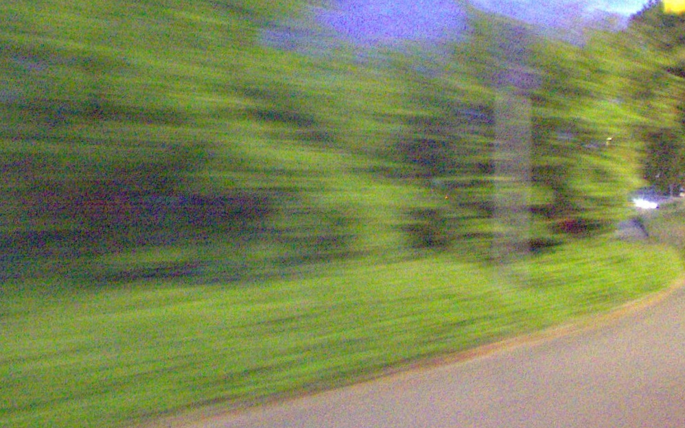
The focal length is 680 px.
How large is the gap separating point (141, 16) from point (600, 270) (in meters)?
5.89

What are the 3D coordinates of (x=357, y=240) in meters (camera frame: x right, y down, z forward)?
(0.14, 0.22, 6.17)

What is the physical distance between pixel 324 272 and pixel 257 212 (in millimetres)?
892

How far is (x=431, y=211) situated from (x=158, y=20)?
171 inches

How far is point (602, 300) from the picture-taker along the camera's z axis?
305 inches

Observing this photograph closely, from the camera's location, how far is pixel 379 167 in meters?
7.53

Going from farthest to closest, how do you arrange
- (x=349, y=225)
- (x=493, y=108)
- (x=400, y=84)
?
(x=493, y=108), (x=400, y=84), (x=349, y=225)

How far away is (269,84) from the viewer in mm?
5324

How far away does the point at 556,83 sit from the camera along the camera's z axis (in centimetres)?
762

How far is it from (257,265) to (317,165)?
945 mm

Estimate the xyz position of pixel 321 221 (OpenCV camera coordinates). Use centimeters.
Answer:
(-18, 6, 604)

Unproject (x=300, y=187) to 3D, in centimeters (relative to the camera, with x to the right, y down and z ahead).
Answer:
(-38, -23, 614)

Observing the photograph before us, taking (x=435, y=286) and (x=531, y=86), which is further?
(x=531, y=86)

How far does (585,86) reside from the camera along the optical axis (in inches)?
318

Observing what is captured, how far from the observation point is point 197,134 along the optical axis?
4.76 m

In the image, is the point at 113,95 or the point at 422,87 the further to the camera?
the point at 422,87

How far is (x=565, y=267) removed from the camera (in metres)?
7.89

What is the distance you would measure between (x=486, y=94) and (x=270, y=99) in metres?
2.72

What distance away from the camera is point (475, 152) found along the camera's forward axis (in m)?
8.27

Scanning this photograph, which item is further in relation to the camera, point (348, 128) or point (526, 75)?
point (526, 75)

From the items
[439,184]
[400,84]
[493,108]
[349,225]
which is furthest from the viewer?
[439,184]

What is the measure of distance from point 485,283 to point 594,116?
2695mm

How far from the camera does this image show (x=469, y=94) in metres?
7.65
